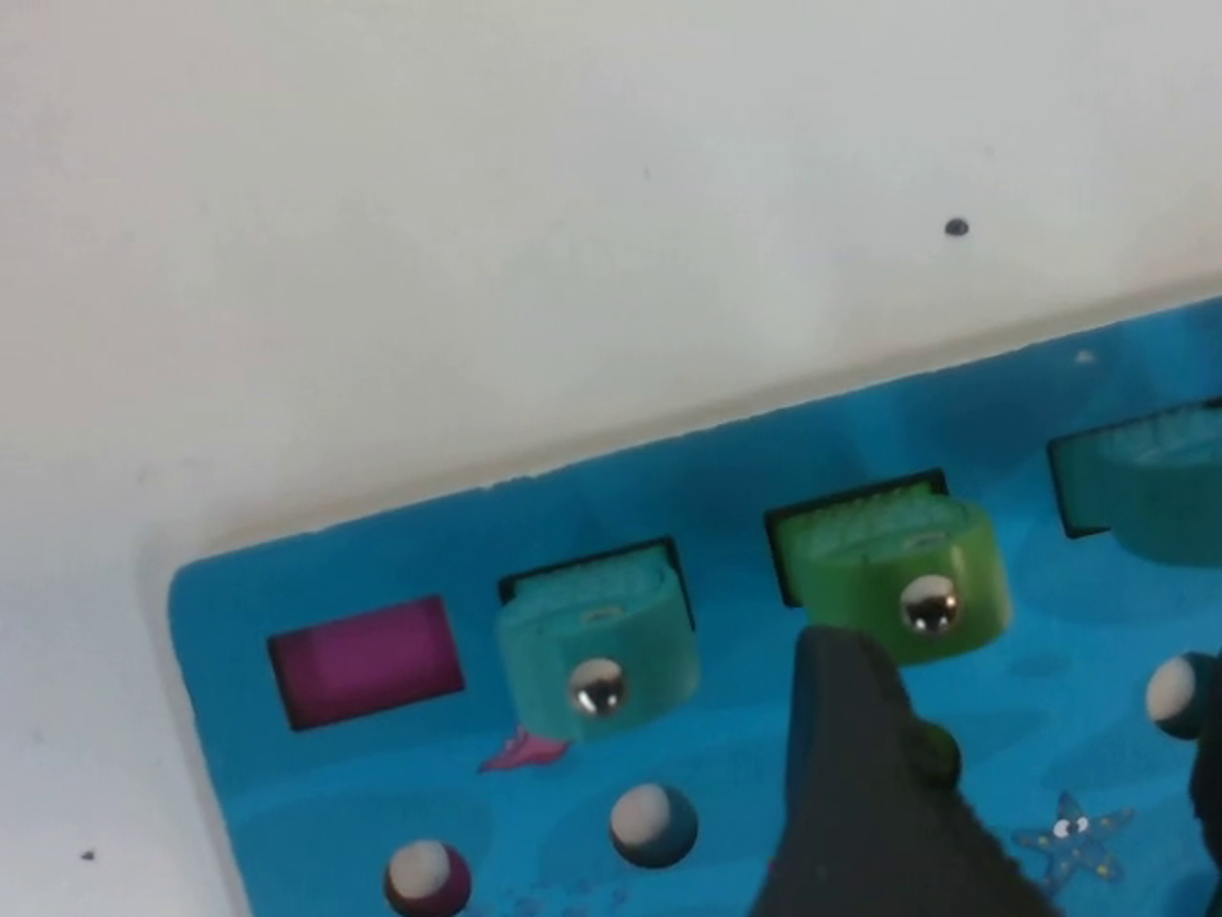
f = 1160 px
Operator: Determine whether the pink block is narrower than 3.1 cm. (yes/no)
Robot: Yes.
